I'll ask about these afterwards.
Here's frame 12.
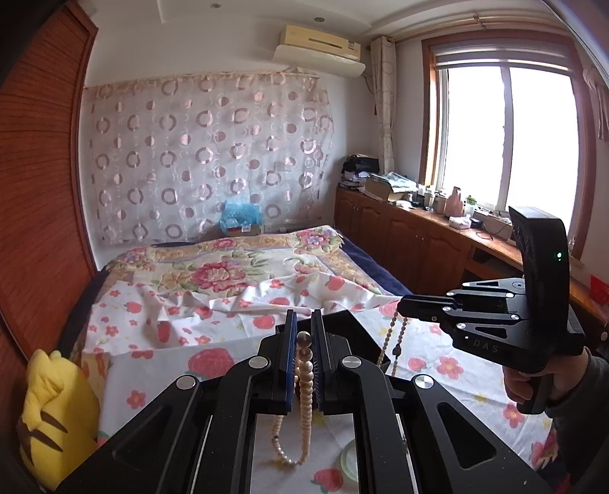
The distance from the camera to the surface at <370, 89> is 1.94 m.
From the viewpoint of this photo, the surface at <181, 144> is 1.57 m away.
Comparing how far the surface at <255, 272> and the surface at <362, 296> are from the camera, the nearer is the surface at <362, 296>.
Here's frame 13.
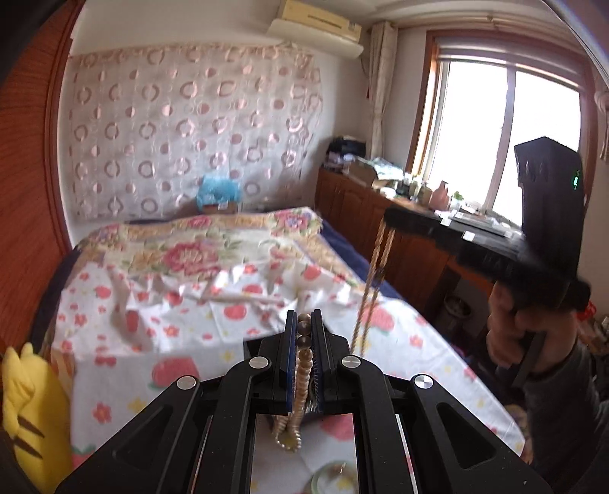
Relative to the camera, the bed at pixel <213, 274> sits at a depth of 0.91 m.
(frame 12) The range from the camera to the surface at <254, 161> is 1.92 m.
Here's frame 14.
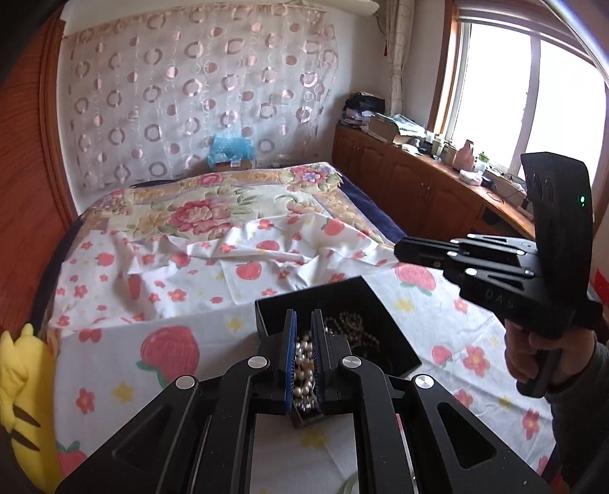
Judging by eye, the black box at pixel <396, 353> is 0.22 m from the camera.
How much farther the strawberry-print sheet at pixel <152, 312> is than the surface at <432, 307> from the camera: 0.17 m.
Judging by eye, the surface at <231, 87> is 1.40 m from the camera.
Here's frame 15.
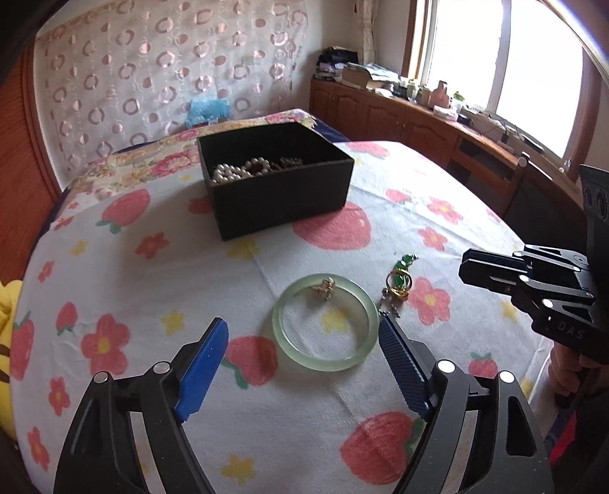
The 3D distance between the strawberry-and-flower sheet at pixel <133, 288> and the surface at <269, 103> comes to 2.13 m.
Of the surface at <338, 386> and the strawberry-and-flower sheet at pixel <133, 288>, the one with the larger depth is the strawberry-and-flower sheet at pixel <133, 288>.
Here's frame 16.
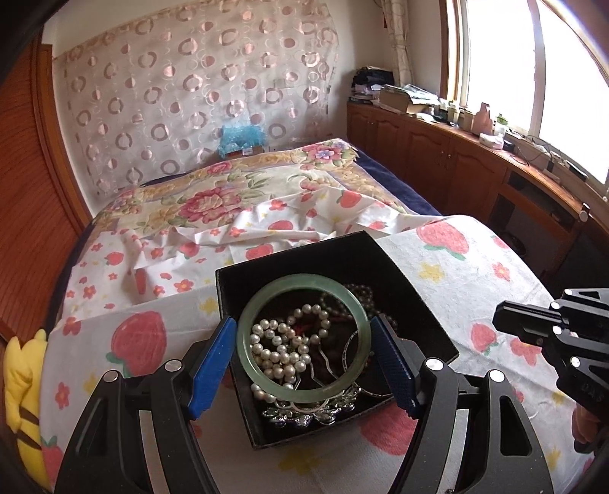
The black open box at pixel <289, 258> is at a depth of 0.18 m.
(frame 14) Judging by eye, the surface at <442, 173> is 1.15 m from the camera.
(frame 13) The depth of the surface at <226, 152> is 1.77 m.
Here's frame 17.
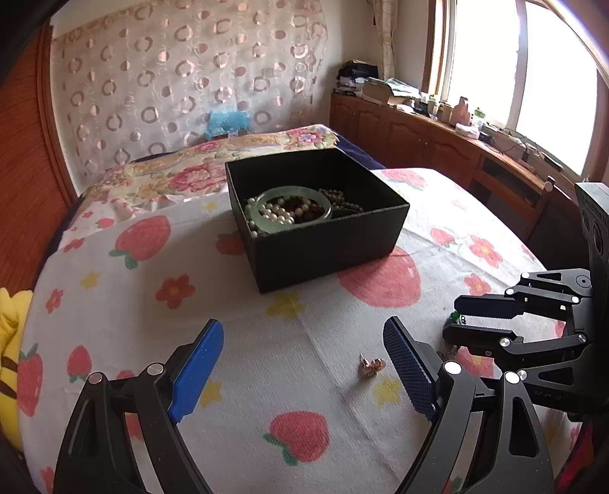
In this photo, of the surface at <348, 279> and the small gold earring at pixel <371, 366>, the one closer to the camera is the small gold earring at pixel <371, 366>.
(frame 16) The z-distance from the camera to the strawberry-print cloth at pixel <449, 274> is 0.23 m.
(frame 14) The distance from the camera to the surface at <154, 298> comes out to 0.50 m.
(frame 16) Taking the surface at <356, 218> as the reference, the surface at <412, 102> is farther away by 0.52 m.
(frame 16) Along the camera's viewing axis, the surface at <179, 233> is 0.72 m out.
